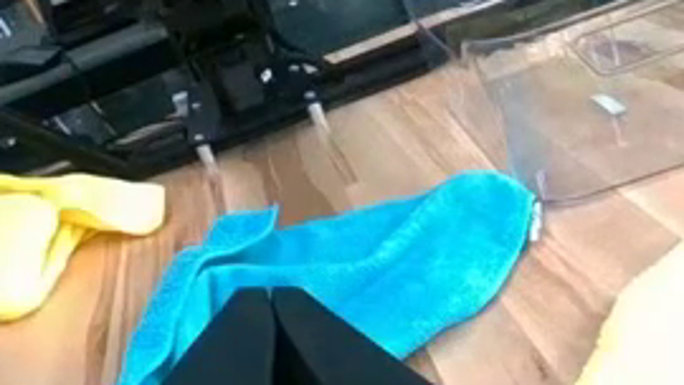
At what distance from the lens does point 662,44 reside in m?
0.457

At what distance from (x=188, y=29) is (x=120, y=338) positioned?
12.34 inches

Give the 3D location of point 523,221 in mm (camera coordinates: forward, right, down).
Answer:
(463, 94, 15)

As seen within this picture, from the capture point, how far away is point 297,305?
0.323ft

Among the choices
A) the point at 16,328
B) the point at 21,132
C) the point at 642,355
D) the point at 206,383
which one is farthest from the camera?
the point at 21,132

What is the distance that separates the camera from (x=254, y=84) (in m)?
0.761

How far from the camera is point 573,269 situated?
0.433m

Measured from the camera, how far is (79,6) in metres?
0.583

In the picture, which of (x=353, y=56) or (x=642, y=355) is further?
(x=353, y=56)

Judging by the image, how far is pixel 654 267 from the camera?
0.384m

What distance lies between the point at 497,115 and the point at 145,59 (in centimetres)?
75.3

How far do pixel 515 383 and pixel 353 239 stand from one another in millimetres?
159

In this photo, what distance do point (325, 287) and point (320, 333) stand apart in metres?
0.368

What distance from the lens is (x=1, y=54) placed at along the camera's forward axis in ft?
3.897

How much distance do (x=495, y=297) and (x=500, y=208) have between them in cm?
5.9

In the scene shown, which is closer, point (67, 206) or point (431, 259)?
point (431, 259)

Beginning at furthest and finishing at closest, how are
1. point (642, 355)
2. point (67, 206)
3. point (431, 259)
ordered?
point (67, 206)
point (431, 259)
point (642, 355)

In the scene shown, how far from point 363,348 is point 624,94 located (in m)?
0.415

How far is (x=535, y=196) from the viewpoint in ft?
1.626

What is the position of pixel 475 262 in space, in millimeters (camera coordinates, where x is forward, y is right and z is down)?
(449, 67, 37)

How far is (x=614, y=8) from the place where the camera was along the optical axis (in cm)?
44.5

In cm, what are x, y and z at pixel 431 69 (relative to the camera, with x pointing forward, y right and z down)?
(78.6, 8.0, -11.4)
